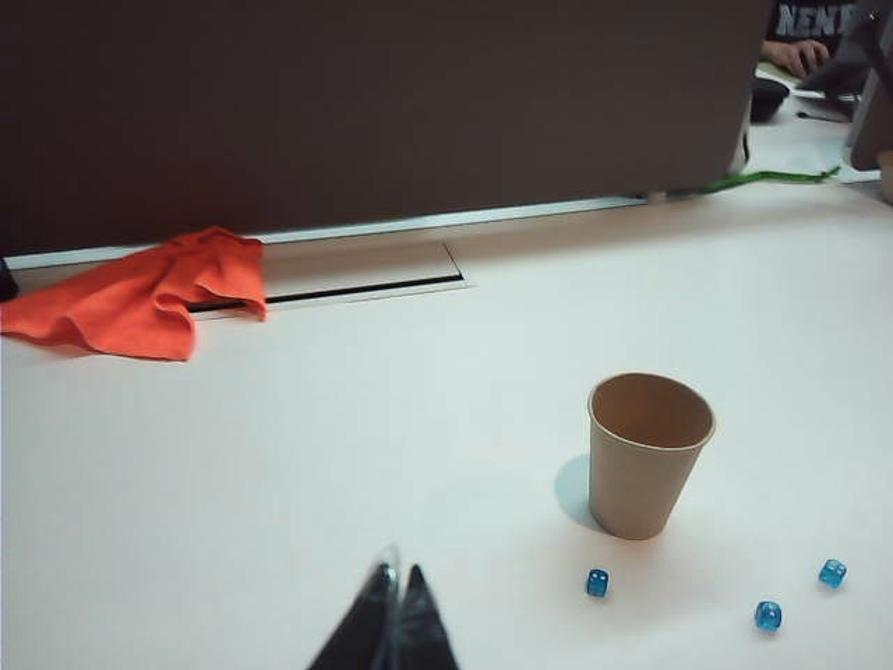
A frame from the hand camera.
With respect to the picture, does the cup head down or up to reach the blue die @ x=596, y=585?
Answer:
down
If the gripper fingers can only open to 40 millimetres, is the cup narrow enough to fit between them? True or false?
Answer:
false
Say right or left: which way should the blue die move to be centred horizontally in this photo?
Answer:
left
